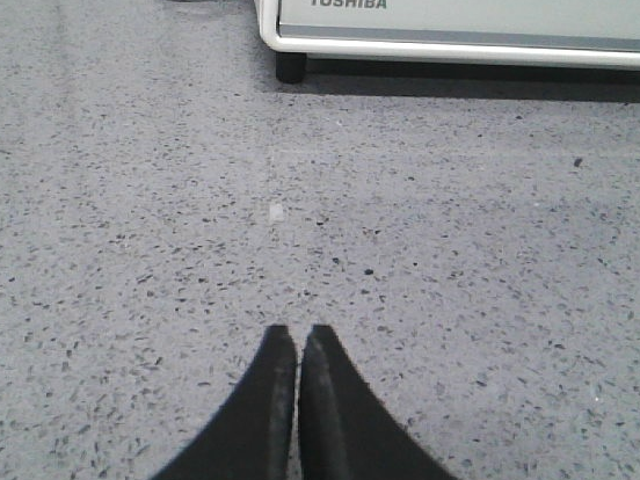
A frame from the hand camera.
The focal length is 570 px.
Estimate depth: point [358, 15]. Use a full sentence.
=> Looking through the camera, point [358, 15] is about 274mm away.
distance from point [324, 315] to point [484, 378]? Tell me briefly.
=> Straight-line distance, point [324, 315] to point [484, 378]: 51mm.
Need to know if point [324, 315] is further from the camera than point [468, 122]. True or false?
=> False
